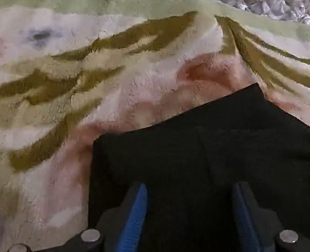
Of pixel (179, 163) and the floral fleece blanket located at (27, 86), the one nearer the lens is pixel (179, 163).
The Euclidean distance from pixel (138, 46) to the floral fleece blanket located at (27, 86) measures 116 millimeters.
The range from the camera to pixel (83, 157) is 162 millimeters.
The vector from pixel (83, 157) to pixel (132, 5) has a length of 241 millimeters.
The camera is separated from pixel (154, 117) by 188 millimeters.
